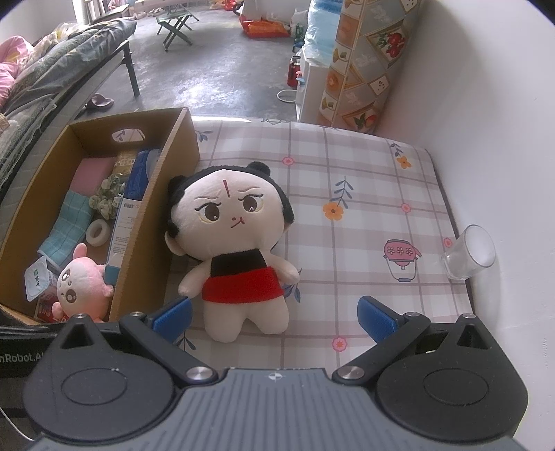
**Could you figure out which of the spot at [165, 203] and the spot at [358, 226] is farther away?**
The spot at [358, 226].

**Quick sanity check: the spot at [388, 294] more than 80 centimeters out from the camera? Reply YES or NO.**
NO.

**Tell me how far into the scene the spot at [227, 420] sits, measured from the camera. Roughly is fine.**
4 centimeters.

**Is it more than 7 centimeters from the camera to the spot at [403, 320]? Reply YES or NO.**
YES.

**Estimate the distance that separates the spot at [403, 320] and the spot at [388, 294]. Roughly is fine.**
28 centimeters.

